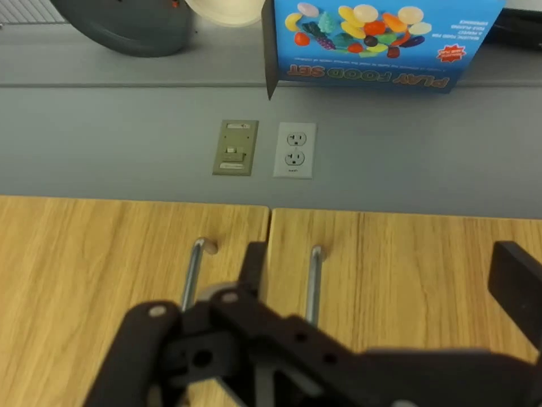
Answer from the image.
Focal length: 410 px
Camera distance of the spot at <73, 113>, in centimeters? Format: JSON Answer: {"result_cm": 85.9}
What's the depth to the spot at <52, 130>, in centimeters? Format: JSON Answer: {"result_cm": 85.1}
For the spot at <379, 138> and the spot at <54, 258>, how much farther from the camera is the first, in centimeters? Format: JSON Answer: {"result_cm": 40.0}
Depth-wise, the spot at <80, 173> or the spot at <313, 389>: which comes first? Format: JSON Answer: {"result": "spot at <313, 389>"}
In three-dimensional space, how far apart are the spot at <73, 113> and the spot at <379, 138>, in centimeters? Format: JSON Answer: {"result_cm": 60.7}
